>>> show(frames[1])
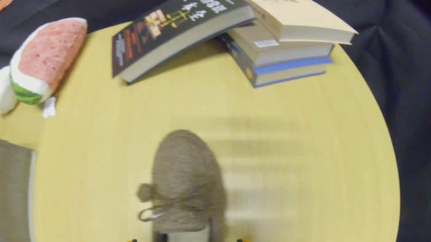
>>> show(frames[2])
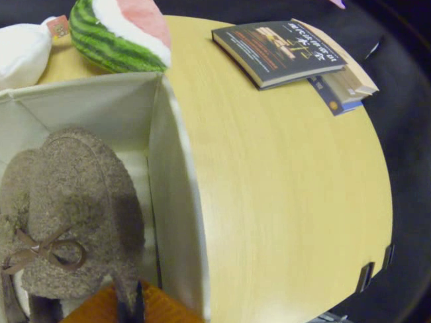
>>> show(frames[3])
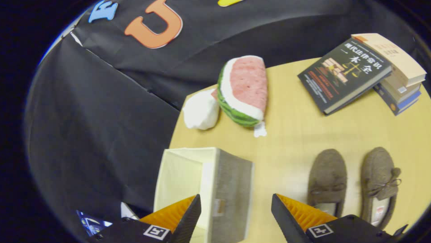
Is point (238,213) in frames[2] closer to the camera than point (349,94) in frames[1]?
Yes
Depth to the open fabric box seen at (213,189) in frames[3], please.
0.222m
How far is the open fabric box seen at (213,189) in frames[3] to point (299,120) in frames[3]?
0.315m
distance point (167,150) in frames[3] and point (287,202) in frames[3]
0.339m
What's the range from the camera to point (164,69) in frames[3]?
0.791m
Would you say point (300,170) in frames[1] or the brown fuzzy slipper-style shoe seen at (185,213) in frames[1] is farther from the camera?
Point (300,170) in frames[1]
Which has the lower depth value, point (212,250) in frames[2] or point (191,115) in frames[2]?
Point (212,250) in frames[2]
